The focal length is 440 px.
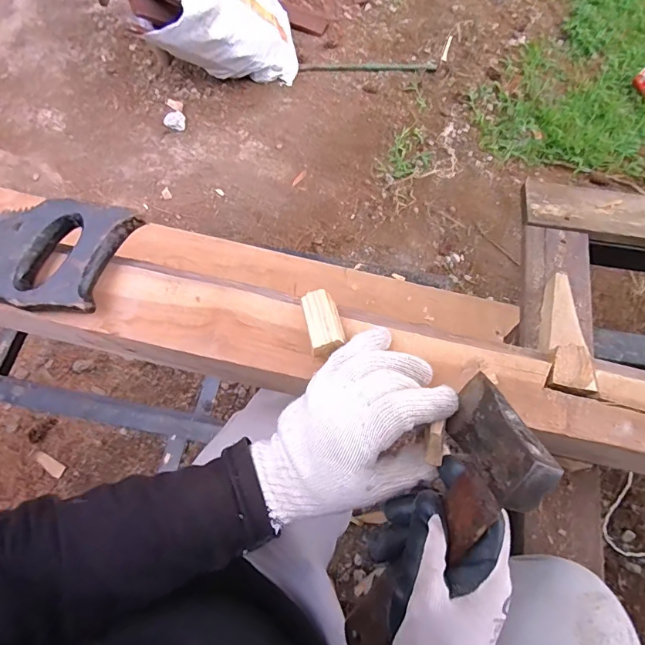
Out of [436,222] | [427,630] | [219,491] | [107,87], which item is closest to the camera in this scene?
[427,630]

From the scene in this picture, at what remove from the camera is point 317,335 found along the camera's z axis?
36.9 cm

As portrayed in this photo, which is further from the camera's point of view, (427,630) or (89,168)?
(89,168)

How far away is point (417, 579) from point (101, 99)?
1.982m

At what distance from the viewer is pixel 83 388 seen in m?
1.306

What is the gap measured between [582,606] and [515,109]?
5.813ft

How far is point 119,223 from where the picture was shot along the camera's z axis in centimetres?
39.4

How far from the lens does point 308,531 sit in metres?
0.436

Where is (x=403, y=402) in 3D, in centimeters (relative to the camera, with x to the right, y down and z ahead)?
(5.5, 5.4, 29.7)

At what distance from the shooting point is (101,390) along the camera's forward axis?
1.308 m

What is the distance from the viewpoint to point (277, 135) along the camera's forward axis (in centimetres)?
162.6

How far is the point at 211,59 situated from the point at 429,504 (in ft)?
5.378

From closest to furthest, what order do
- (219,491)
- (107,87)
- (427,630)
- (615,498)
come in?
(427,630) < (219,491) < (615,498) < (107,87)

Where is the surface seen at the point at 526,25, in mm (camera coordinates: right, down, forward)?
(868, -1265, 1866)

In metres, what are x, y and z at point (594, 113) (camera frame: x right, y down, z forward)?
(1.045, -0.802, 1.686)

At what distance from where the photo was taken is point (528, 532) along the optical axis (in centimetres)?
49.6

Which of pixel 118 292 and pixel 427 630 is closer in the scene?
pixel 427 630

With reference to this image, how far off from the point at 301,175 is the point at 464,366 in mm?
1320

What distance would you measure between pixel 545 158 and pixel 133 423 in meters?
1.607

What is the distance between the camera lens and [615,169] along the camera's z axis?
1.599 meters

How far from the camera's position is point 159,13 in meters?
1.362

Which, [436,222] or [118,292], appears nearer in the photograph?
[118,292]

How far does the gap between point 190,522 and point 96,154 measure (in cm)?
166.8
